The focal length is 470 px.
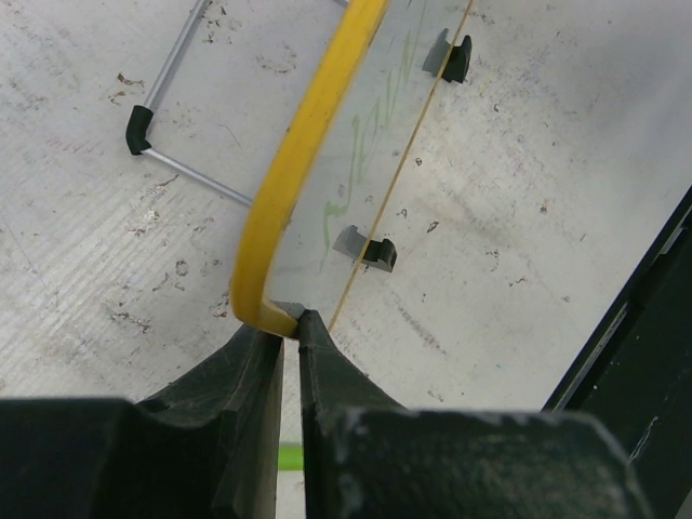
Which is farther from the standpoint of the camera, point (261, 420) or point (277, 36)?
point (277, 36)

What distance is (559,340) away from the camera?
359 millimetres

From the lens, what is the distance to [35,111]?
236 mm

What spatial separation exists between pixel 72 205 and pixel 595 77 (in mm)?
385

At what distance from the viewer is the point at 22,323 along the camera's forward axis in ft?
0.75

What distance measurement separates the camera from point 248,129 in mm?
278

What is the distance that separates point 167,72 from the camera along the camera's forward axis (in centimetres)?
26.1

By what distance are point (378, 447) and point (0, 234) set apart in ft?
0.88

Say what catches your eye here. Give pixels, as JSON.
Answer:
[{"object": "wire stand leg", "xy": [207, 181]}]

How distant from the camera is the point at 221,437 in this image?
60 millimetres

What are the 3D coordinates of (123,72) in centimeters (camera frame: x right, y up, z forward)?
(-12.5, 10.5, 25.3)

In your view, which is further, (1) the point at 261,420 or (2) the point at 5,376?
(2) the point at 5,376

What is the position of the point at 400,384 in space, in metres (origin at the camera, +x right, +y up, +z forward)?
(0.035, -0.081, 0.307)

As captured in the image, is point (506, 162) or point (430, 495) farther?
point (506, 162)

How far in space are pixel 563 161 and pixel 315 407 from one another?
1.146ft

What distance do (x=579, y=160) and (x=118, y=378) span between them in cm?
35.6

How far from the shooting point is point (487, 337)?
33.4 cm

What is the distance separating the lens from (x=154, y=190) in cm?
25.6
